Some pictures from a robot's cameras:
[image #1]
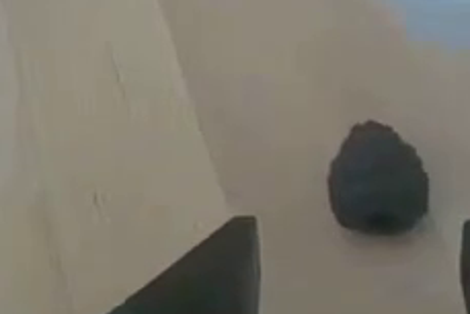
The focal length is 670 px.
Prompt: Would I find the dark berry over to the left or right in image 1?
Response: Right.

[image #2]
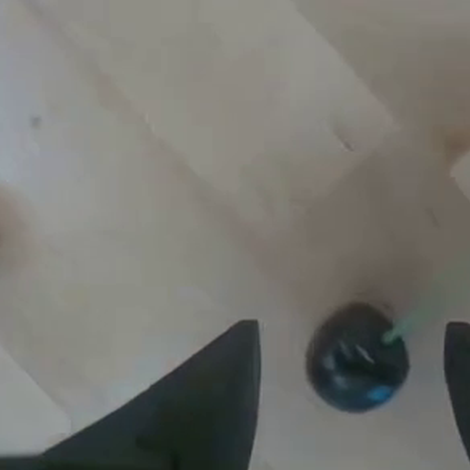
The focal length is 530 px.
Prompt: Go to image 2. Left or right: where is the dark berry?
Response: Right.

